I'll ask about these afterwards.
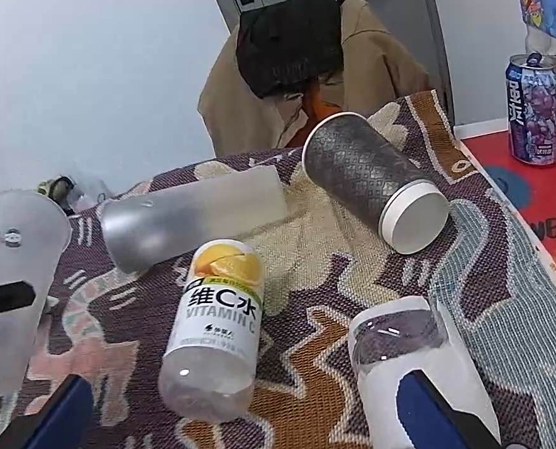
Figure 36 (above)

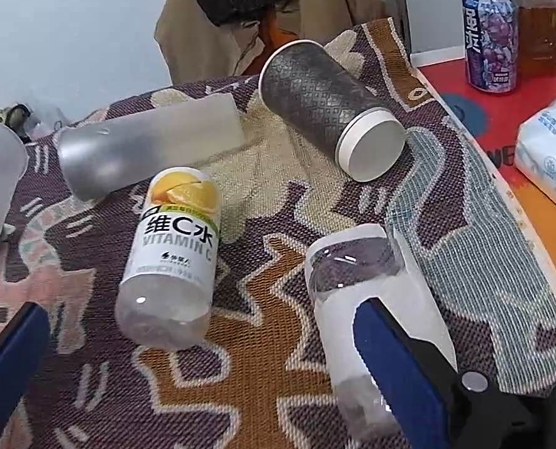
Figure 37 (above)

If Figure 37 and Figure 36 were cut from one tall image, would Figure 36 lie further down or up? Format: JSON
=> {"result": "up"}
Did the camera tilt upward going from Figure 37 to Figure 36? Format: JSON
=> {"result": "yes"}
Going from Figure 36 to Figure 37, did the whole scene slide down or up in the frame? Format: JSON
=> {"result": "up"}
